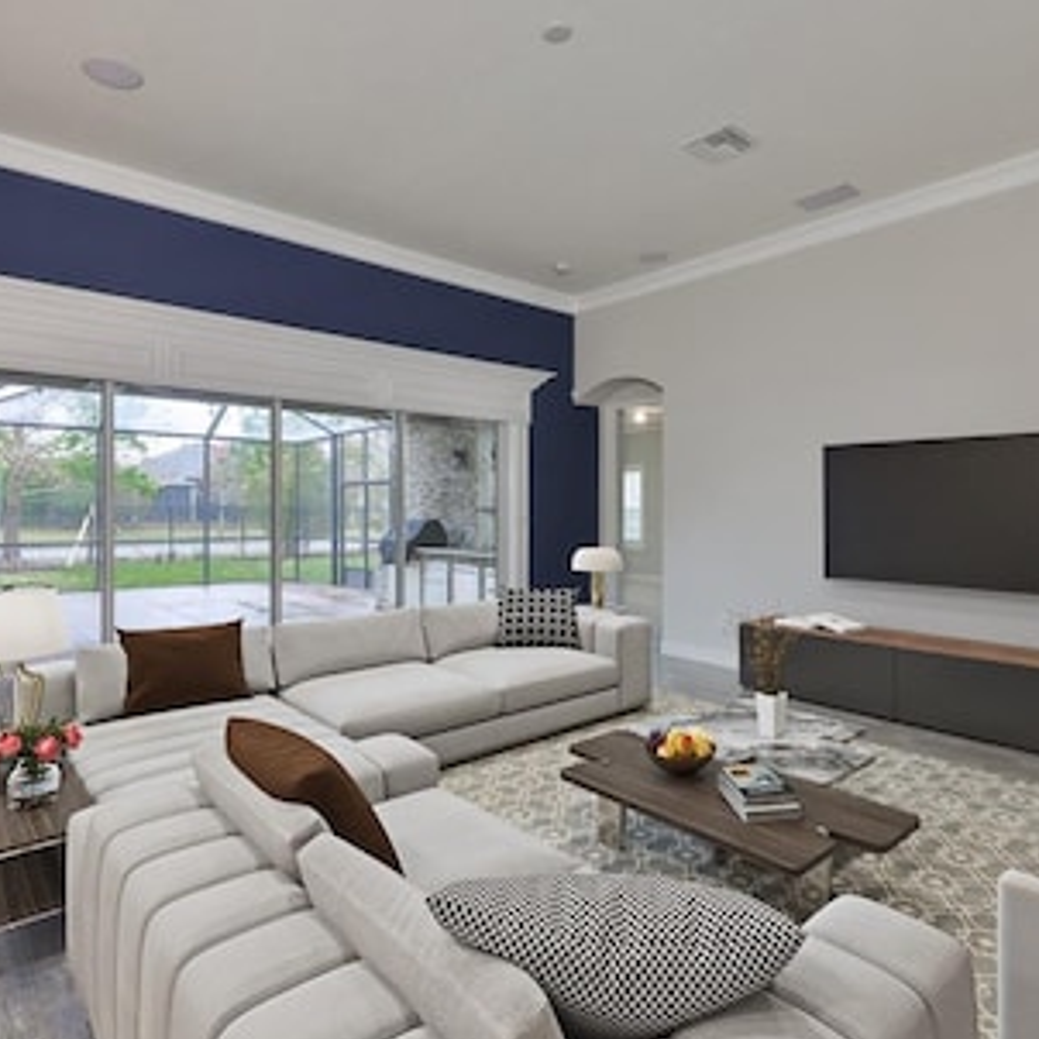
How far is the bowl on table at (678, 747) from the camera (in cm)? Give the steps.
Edges: (647, 750), (718, 750)
True span ≈ 25.7 cm
Apparent span = 718 - 647 = 71 px
Focal length ≈ 740 px
Distance from the camera = focal length * true span / apparent span = 740 * 25.7 / 71 = 267.9 cm
